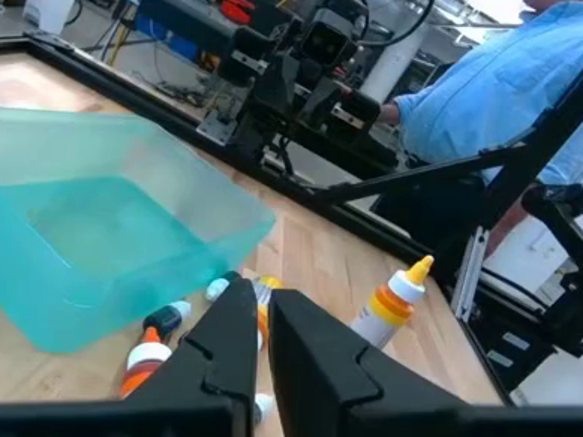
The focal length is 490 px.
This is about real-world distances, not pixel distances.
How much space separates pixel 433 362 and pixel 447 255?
0.30 m

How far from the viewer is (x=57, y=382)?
25.9 centimetres

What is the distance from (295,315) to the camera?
0.09 metres

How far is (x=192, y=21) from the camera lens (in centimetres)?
111.6

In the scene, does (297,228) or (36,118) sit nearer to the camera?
(36,118)

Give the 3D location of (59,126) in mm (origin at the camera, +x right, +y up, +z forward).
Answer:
(-199, 79, 392)

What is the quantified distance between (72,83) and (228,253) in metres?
0.50

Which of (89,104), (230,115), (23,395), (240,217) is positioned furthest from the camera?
(230,115)

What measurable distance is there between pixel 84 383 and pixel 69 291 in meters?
0.06

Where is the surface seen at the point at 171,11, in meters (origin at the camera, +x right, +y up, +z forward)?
(-0.283, 0.488, 1.109)

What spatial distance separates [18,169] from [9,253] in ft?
0.51

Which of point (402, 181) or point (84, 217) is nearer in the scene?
point (84, 217)

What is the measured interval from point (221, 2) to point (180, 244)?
3.791 ft

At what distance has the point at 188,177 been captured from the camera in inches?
19.14

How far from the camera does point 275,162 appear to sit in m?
0.84

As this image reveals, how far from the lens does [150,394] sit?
0.06 metres

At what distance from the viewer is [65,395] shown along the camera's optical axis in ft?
0.84

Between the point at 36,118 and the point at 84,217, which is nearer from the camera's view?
the point at 36,118

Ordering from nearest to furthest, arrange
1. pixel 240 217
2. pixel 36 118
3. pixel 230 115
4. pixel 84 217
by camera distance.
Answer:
1. pixel 36 118
2. pixel 84 217
3. pixel 240 217
4. pixel 230 115

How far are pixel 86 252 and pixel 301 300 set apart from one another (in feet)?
1.12

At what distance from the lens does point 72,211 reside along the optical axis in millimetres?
423

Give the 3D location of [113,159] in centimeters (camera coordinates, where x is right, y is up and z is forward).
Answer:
(-18.6, 6.2, 48.6)

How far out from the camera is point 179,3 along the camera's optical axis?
43.40 inches
